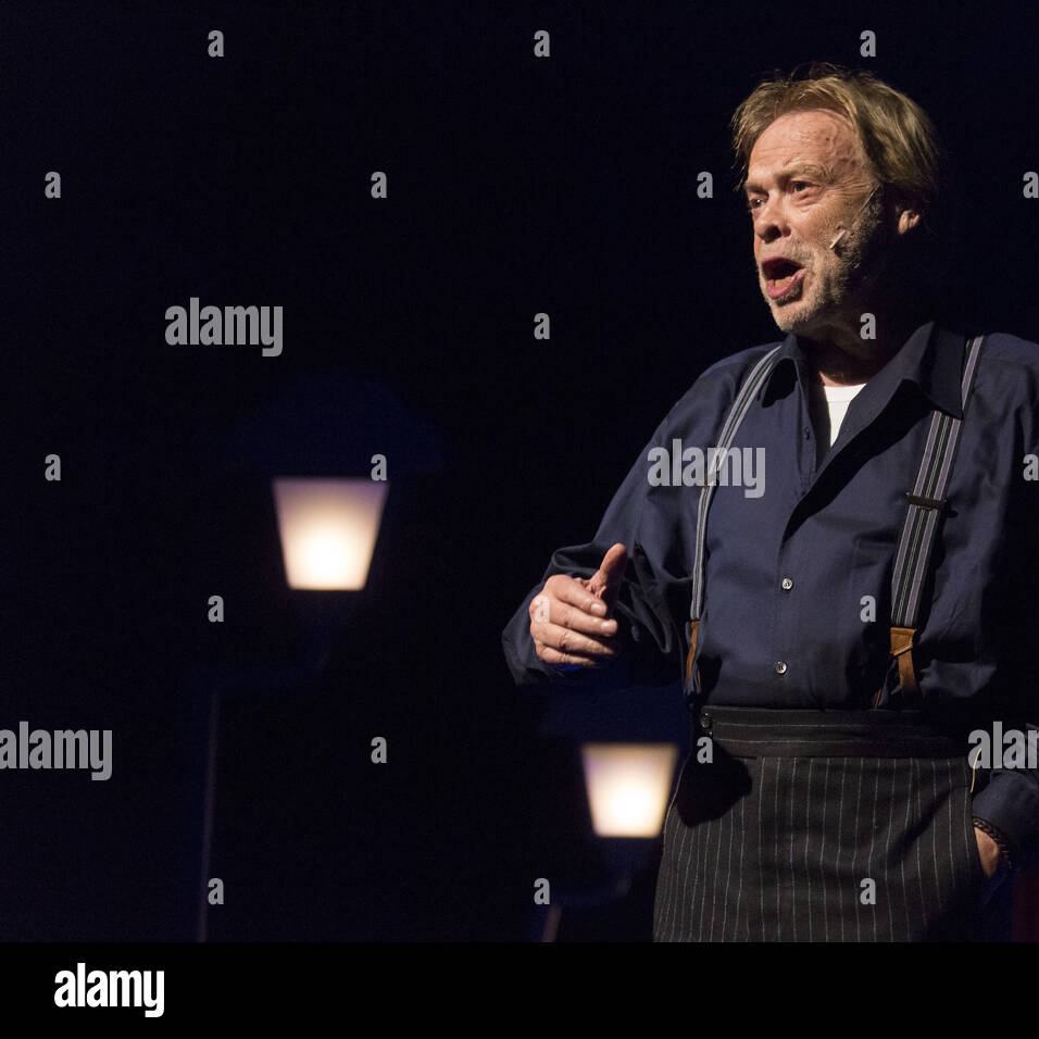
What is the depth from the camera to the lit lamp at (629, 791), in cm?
606.6
